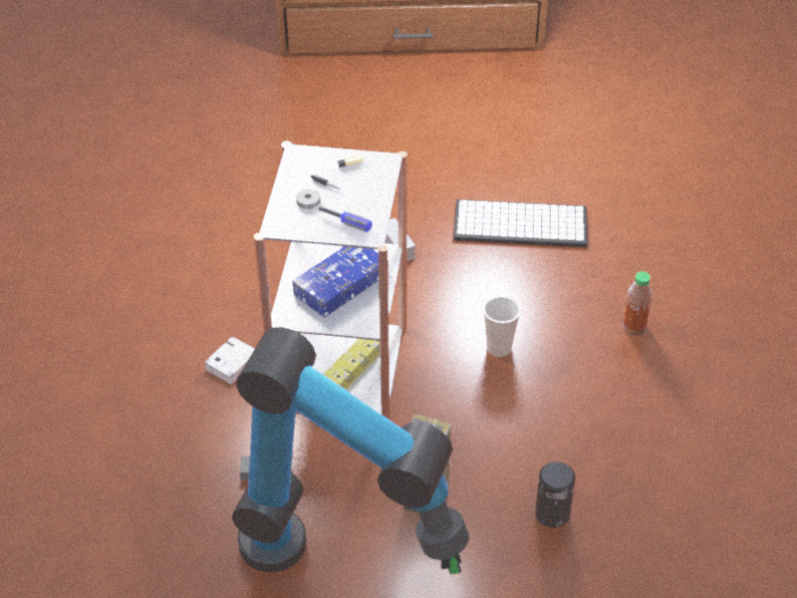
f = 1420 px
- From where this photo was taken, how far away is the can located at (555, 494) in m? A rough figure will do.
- 2.6 m
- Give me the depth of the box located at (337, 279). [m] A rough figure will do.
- 2.7 m
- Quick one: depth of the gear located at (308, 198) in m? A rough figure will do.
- 2.6 m
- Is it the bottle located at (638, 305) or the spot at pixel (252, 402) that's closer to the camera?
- the spot at pixel (252, 402)
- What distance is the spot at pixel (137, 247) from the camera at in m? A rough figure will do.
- 3.2 m
